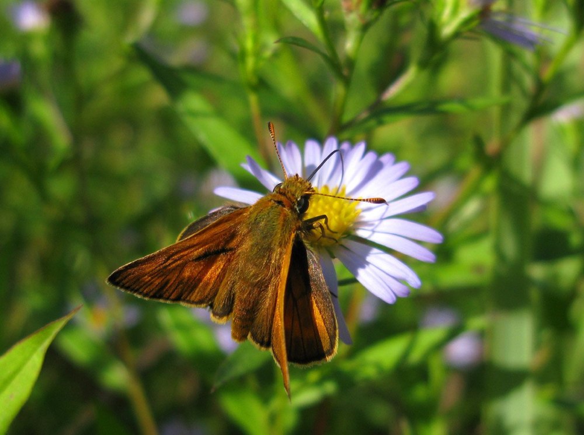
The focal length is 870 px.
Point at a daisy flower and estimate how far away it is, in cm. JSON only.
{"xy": [356, 218], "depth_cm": 11.0}
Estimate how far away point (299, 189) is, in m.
0.104
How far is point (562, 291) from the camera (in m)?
0.143
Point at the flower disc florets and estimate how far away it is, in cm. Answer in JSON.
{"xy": [333, 214], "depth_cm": 11.0}
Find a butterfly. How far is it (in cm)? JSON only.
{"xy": [252, 274], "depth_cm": 9.9}
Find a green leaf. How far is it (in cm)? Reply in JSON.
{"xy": [417, 110], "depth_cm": 10.7}
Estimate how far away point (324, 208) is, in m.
0.111
